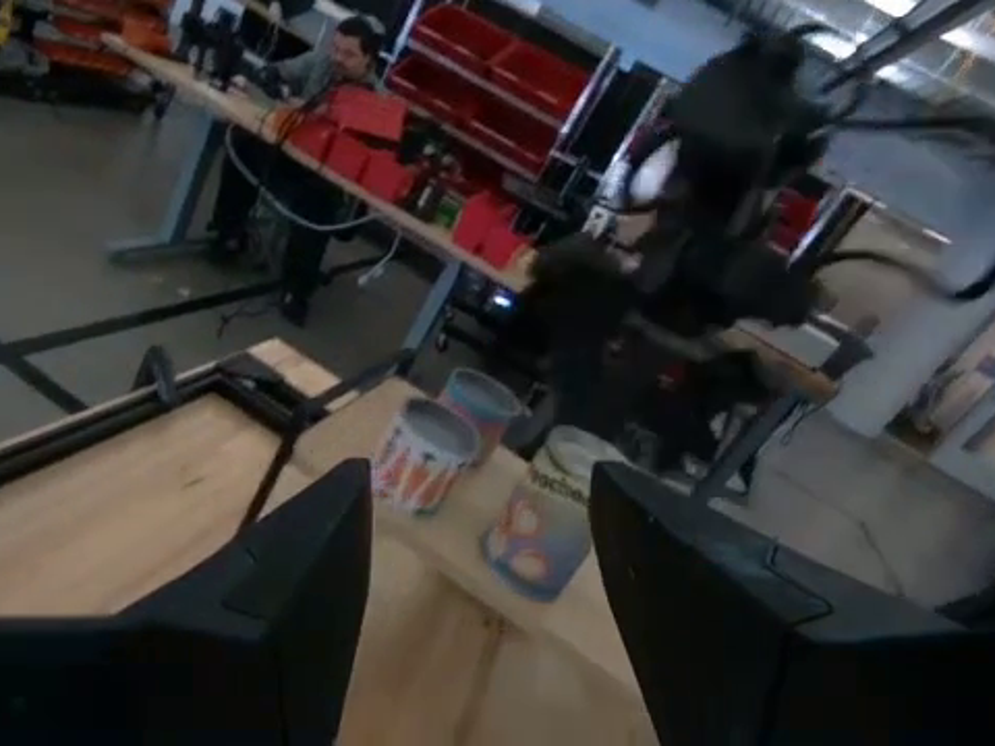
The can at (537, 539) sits 323 mm from the gripper's fingertips.
